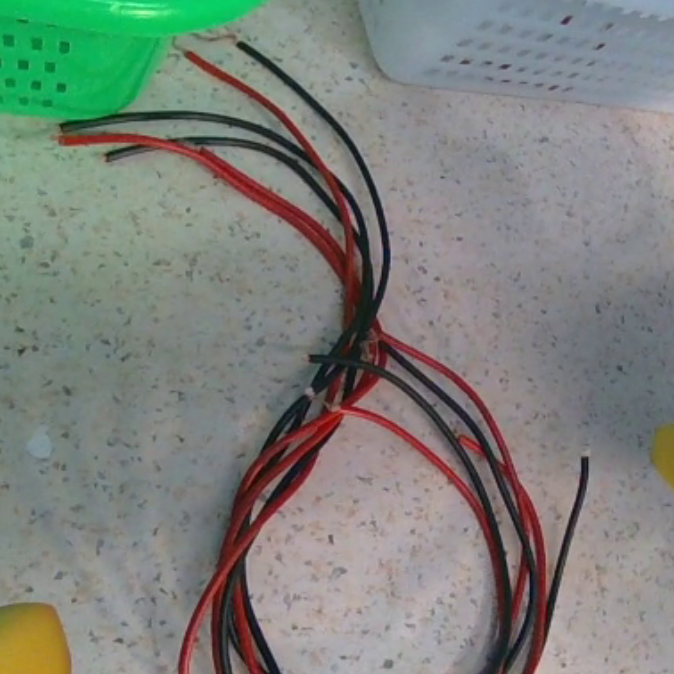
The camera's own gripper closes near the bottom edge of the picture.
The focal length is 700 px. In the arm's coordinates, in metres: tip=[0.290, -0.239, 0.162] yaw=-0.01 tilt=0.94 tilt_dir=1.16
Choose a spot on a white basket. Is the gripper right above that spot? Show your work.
White basket: at (537, 31)
Going straight down, the gripper lands at: (194, 651)
Offset right in the picture ≈ 0.098 m
Offset up in the picture ≈ 0.237 m
Picture right, in the arm's axes = (cos(yaw), sin(yaw)) = (cos(-0.01), sin(-0.01)) = (1.000, -0.010)
Picture up, in the arm's axes = (-sin(yaw), cos(yaw)) = (0.010, 1.000)
Move = offset right × picture right + offset up × picture up = 0.098 × (1.000, -0.010) + 0.237 × (0.010, 1.000) = (0.100, 0.236) m
Target = tip + move = (0.290, -0.239) + (0.100, 0.236) = (0.390, -0.003) m
Length of the move = √(0.100² + 0.236²) = 0.256 m
Lined up (within 0.02 m)? 0.256 ≥ 0.02, so no
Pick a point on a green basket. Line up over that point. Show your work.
Green basket: at (43, 40)
Going straight down, the gripper lands at: (194, 651)
Offset right in the picture ≈ -0.071 m
Offset up in the picture ≈ 0.159 m
Picture right, in the arm's axes = (cos(yaw), sin(yaw)) = (cos(-0.01), sin(-0.01)) = (1.000, -0.010)
Picture up, in the arm's axes = (-sin(yaw), cos(yaw)) = (0.010, 1.000)
Move = offset right × picture right + offset up × picture up = -0.071 × (1.000, -0.010) + 0.159 × (0.010, 1.000) = (-0.069, 0.160) m
Target = tip + move = (0.290, -0.239) + (-0.069, 0.160) = (0.221, -0.079) m
Length of the move = √((-0.069)² + 0.160²) = 0.174 m
Lined up already (within 0.02 m)? 0.174 ≥ 0.02, so no
